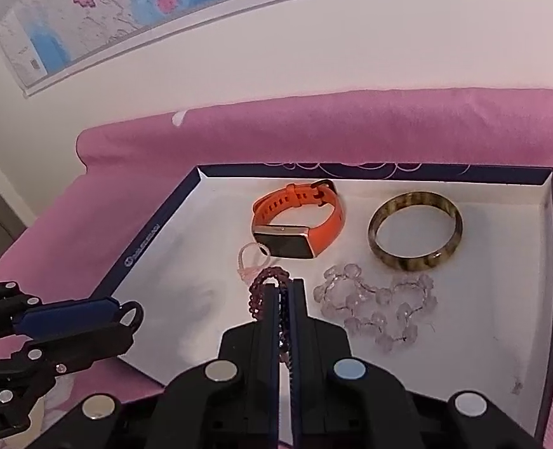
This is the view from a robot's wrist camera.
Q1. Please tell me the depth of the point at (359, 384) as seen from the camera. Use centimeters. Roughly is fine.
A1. 7 cm

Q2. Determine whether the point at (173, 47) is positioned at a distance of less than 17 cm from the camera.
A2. No

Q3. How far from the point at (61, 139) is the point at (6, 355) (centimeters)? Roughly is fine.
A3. 53 cm

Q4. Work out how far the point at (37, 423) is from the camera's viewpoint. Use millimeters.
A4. 233 mm

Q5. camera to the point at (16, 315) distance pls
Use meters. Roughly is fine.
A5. 0.17 m

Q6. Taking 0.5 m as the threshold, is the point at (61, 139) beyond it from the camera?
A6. Yes

